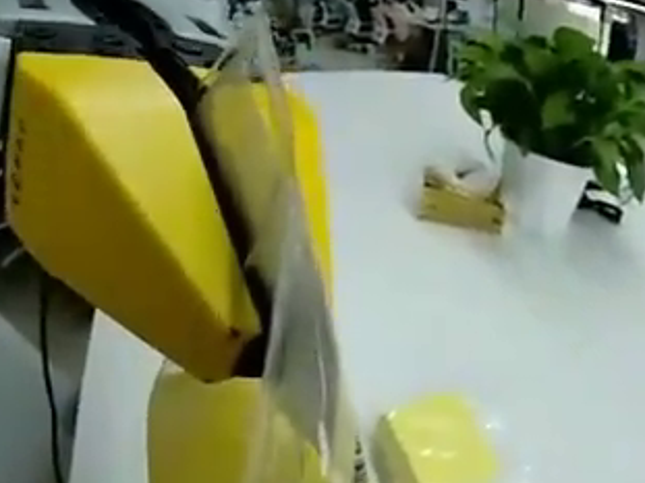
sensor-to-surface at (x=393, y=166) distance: 32.9in.
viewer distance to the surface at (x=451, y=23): 187.4in.
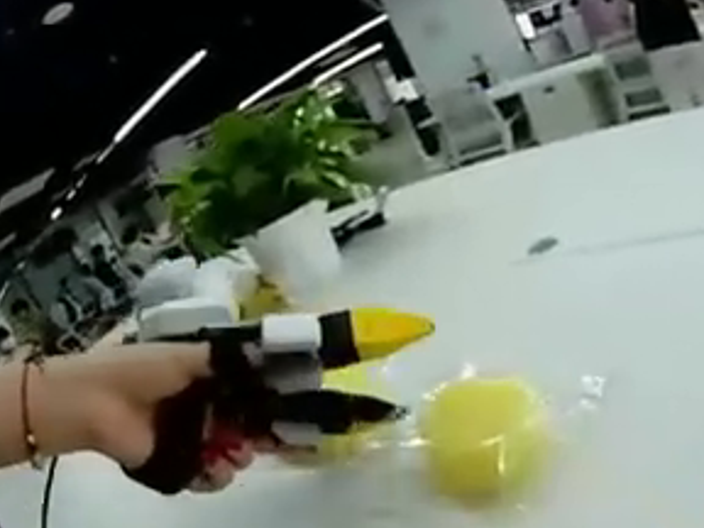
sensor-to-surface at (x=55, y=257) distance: 203.1in.
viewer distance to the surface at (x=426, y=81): 212.4in.
